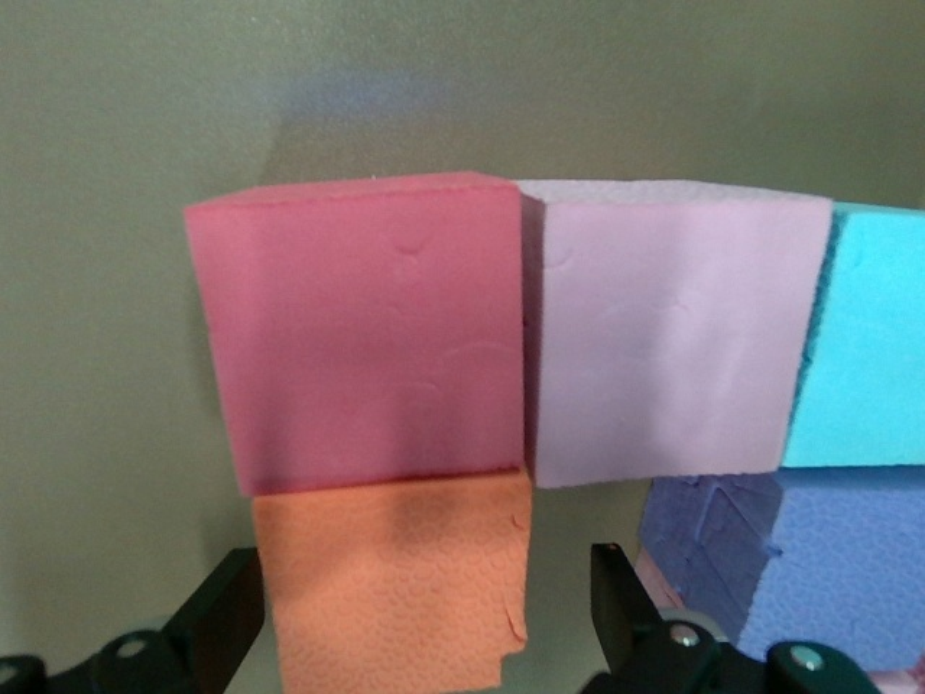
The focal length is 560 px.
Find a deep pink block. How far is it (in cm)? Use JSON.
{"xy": [362, 300], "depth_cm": 10.4}
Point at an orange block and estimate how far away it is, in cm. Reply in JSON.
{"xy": [396, 579], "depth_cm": 12.2}
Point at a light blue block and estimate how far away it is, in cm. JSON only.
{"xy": [859, 408], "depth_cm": 12.6}
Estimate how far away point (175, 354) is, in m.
0.17
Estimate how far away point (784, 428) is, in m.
0.12
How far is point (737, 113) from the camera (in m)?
0.16
